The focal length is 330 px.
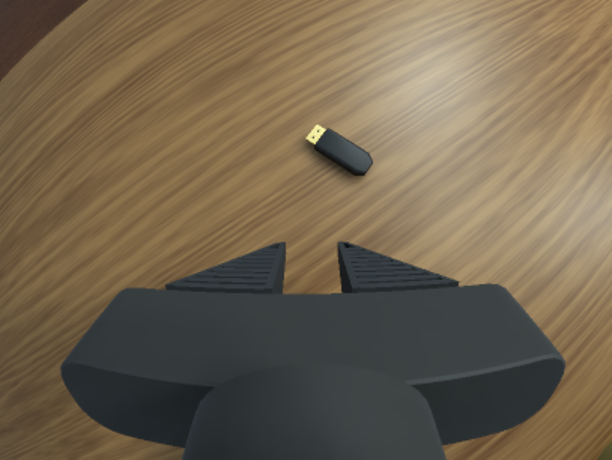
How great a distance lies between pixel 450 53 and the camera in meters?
0.241

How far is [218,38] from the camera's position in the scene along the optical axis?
0.876 feet

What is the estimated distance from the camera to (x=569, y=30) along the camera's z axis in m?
0.233

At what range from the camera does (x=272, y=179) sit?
23.6 cm

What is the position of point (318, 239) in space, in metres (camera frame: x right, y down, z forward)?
(0.008, 0.007, 0.226)

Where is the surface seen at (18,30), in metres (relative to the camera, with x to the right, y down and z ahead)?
(-1.840, -1.213, 1.253)

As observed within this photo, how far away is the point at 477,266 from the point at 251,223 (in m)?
0.163

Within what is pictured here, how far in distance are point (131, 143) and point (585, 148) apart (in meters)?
0.405

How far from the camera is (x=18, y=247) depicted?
255 millimetres

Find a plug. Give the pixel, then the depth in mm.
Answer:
(340, 151), 225 mm

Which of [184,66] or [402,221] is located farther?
[184,66]

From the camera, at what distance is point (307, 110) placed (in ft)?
0.798

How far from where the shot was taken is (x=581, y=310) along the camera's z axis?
0.635ft

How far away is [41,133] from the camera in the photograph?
276 mm

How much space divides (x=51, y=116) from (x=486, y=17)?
0.474 metres

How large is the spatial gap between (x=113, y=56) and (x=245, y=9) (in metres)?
0.154
